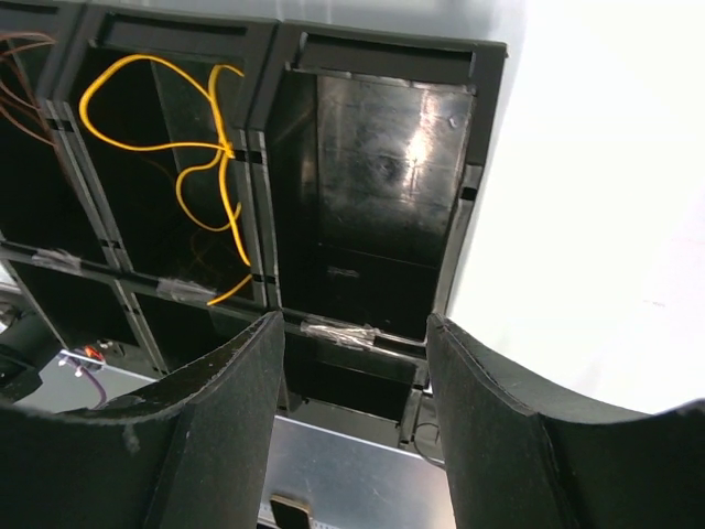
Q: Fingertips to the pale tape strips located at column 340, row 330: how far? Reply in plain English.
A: The pale tape strips located at column 340, row 330 sits 5.8in from the gripper's fingertips.
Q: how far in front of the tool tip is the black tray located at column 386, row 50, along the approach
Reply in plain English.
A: Measured along the approach axis, the fingertips are short of the black tray located at column 386, row 50 by 5.8in.
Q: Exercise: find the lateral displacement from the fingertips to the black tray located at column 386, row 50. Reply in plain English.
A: The TCP must translate sideways to align with the black tray located at column 386, row 50, by 0.6in right.
